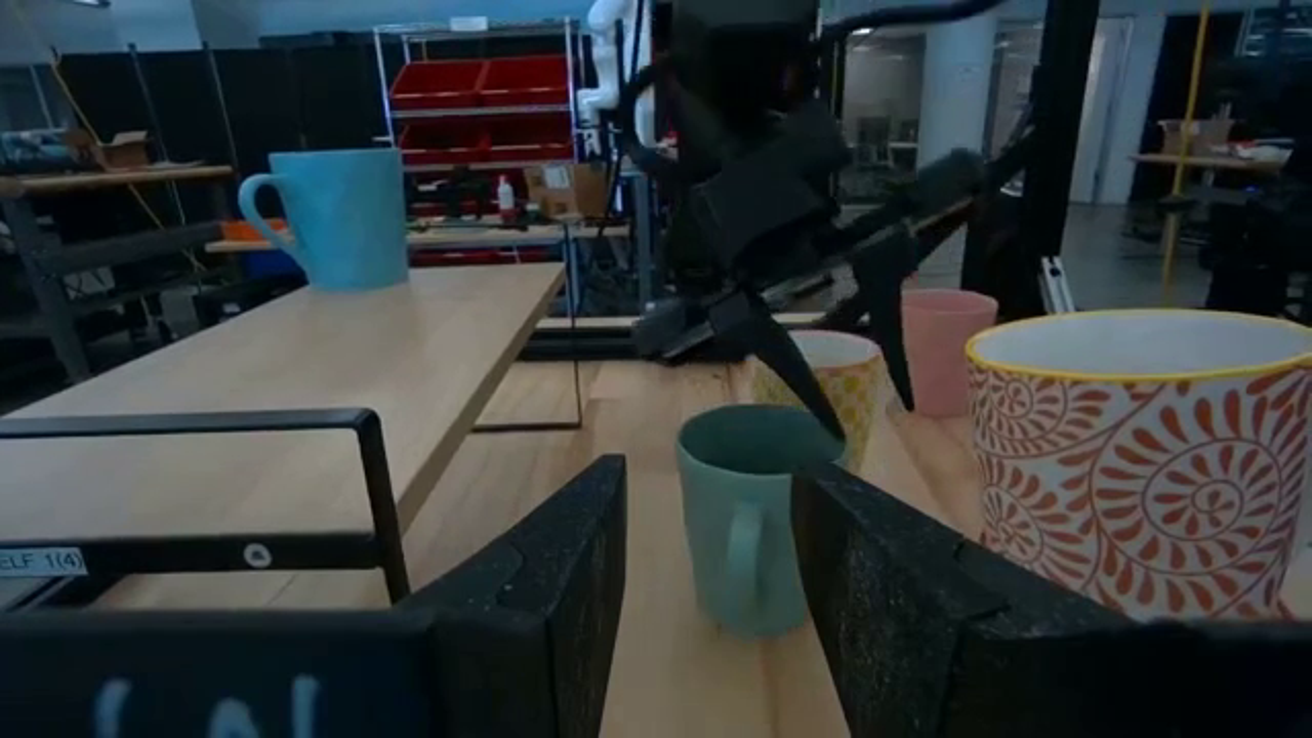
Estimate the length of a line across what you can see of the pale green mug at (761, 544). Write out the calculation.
Physical size ≈ 11.3 cm
Edge pixels: (761, 406), (761, 636)
Size in the image = 636 - 406 = 230 px
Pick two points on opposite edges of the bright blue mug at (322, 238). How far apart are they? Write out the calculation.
Physical size ≈ 9.8 cm
Edge pixels: (318, 153), (326, 290)
Size in the image = √((326 - 318)² + (290 - 153)²) = 137 px
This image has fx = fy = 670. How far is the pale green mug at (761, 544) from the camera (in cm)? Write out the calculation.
Depth = focal length · physical size / size in the image = 670 · 11.3 / 230 = 32.9 cm
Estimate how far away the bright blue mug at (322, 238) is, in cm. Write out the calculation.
Depth = focal length · physical size / size in the image = 670 · 9.8 / 137 = 47.9 cm
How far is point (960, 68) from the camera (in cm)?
386.5
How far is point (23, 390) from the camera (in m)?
2.986
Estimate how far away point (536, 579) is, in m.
0.066
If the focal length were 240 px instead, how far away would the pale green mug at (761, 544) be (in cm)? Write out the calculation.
Depth = focal length · physical size / size in the image = 240 · 11.3 / 230 = 11.8 cm
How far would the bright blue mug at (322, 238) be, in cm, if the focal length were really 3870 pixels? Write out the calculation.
Depth = focal length · physical size / size in the image = 3870 · 9.8 / 137 = 276.8 cm
